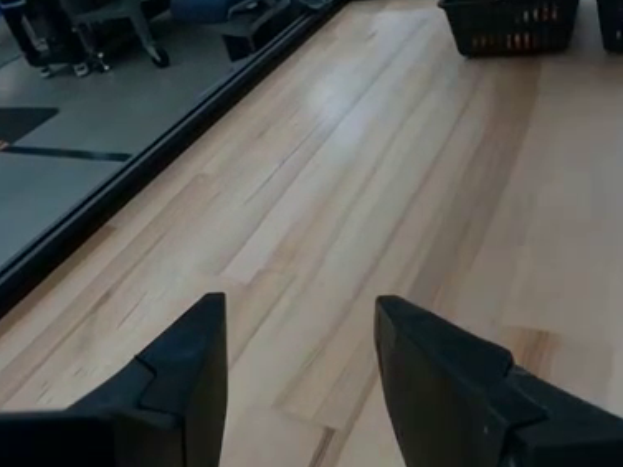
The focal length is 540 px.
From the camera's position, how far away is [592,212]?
30.0 cm

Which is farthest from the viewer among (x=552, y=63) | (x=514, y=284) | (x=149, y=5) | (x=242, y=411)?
(x=149, y=5)

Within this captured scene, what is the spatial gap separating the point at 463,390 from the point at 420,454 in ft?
0.065

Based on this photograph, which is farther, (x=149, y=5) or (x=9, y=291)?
(x=149, y=5)

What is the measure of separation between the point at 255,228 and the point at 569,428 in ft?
1.002

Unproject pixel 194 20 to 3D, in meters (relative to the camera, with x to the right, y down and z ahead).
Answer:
(-0.512, -0.926, 2.288)

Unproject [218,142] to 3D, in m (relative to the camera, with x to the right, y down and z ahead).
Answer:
(-0.084, -0.081, 0.476)

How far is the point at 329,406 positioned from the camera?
23.9cm

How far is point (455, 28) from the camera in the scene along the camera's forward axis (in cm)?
47.2

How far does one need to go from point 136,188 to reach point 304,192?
0.151m

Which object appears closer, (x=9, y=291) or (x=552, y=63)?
(x=9, y=291)

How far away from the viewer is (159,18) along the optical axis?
150.78 inches

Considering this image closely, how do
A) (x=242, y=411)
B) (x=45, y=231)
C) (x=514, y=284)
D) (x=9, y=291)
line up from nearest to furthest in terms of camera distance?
1. (x=242, y=411)
2. (x=514, y=284)
3. (x=9, y=291)
4. (x=45, y=231)

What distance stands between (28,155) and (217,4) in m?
1.365

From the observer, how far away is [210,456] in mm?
80

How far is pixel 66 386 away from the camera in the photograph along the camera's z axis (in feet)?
0.922

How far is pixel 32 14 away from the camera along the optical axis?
11.407 ft

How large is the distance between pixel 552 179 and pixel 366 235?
4.61 inches

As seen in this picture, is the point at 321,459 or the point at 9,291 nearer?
the point at 321,459

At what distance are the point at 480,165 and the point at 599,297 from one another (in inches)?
5.04

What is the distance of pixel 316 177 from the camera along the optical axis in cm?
39.2

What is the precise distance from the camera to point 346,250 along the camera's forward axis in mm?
321

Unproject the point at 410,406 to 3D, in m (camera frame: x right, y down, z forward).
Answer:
(0.016, 0.029, 0.091)
